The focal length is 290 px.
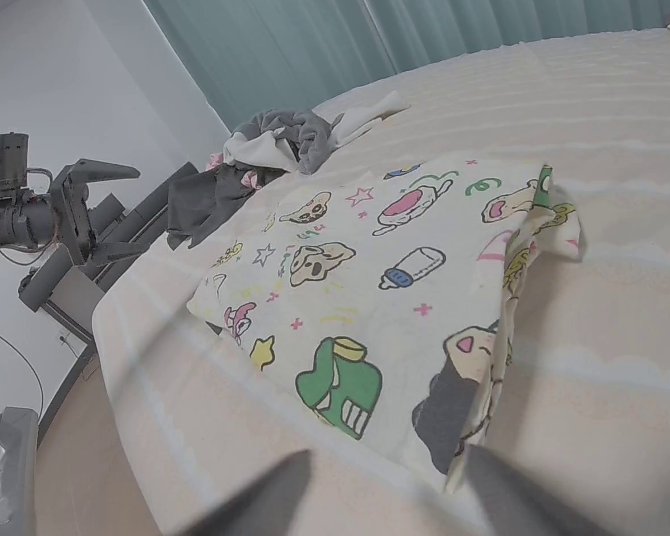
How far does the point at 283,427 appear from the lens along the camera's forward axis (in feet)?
0.535

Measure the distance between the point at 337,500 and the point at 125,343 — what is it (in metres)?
0.471

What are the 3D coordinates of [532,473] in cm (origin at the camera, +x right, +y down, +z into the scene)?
(7.6, 8.0, 8.2)

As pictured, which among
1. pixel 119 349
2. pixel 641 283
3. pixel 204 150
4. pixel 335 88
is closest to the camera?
pixel 641 283

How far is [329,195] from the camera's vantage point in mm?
263

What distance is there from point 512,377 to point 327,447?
10.2 centimetres

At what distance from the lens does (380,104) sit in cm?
58.8

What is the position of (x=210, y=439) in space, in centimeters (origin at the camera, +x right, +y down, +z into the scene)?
(-9.3, 11.9, 18.6)

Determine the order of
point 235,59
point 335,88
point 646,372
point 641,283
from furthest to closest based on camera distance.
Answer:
point 235,59 > point 335,88 > point 641,283 > point 646,372

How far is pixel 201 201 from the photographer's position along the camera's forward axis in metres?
0.640

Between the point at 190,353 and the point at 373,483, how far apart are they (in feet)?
0.789

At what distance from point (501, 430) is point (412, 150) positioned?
0.359 m

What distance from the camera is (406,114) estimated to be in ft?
1.770

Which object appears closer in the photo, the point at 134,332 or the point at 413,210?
the point at 413,210

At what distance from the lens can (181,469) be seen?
0.179 meters

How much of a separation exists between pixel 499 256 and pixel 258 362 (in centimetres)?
15.0

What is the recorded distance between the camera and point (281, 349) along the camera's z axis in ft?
0.561

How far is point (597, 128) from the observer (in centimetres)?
21.7

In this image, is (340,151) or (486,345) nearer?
(486,345)

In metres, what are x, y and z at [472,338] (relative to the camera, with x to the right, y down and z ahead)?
(0.056, 0.028, 0.109)

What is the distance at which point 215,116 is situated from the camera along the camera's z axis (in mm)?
2405

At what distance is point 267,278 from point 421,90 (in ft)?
2.339

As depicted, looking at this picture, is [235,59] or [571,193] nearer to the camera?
[571,193]
